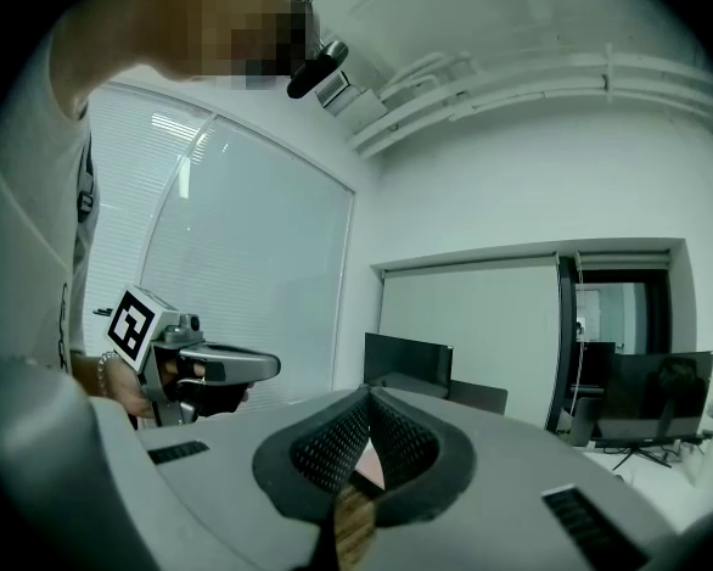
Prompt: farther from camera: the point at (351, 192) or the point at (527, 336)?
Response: point at (351, 192)

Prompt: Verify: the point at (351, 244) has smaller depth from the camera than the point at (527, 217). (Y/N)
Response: N

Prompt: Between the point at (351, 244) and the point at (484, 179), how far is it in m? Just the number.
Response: 1.15

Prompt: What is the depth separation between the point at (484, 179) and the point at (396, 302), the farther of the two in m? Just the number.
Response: 0.52

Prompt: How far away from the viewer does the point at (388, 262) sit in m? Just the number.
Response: 1.53

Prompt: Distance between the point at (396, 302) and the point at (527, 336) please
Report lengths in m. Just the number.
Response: 1.02

